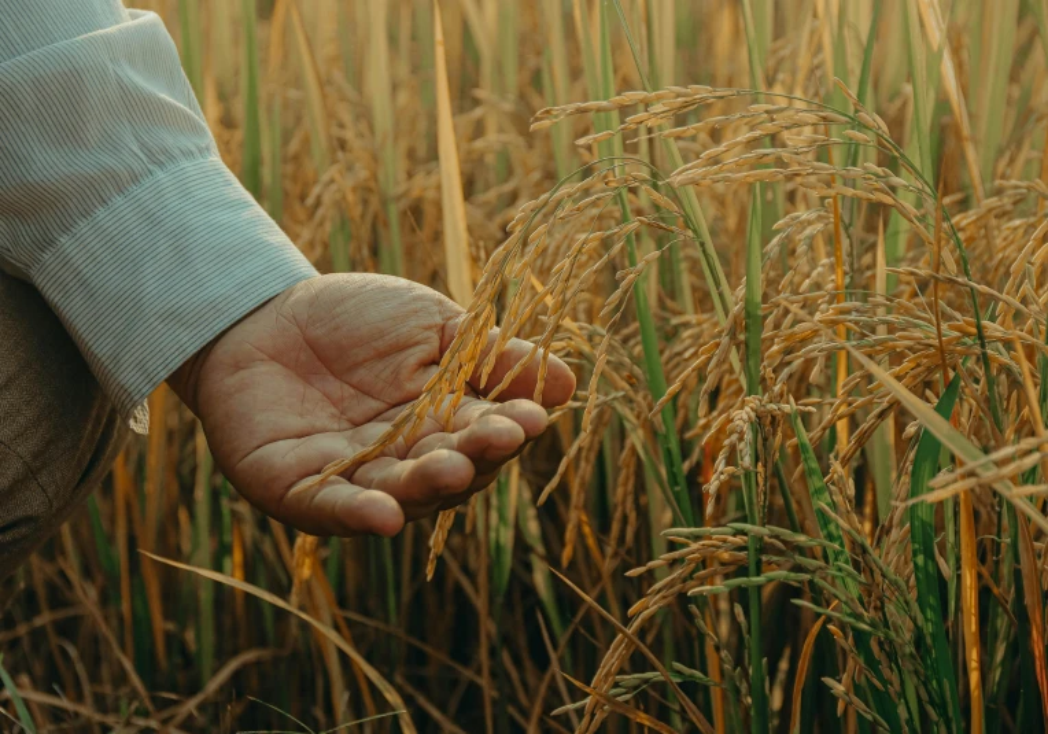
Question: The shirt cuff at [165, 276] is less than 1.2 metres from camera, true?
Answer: Yes.

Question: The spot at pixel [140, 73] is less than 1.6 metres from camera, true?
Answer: Yes.

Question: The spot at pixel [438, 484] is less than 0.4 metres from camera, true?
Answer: No.

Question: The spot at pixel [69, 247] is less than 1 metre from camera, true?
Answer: Yes.

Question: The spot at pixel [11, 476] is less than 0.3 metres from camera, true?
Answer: No.

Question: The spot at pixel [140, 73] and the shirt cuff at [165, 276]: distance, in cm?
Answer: 9.0 centimetres.

